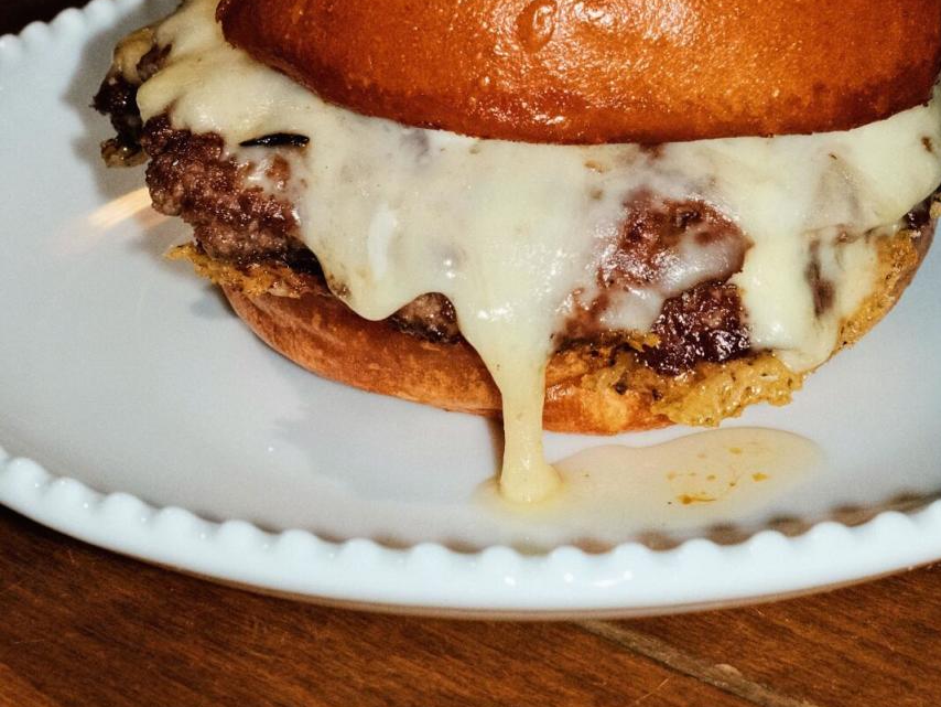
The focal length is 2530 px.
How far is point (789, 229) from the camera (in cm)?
34.6
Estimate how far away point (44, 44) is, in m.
0.449
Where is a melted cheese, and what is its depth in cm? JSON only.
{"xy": [562, 211], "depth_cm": 34.1}
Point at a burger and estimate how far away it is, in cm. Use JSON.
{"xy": [572, 57], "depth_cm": 33.5}
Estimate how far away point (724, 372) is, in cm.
35.0
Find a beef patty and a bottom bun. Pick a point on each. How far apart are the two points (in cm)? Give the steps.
Beef patty: pixel (432, 315), depth ≈ 34.7 cm
Bottom bun: pixel (570, 371), depth ≈ 35.4 cm
Offset in the image plane ≈ 2.1 cm
Depth offset = 35.4 - 34.7 = 0.7 cm
Total distance = sqrt(offset in the image plane^2 + depth offset^2) = sqrt(2.1^2 + 0.7^2) = 2.2 cm
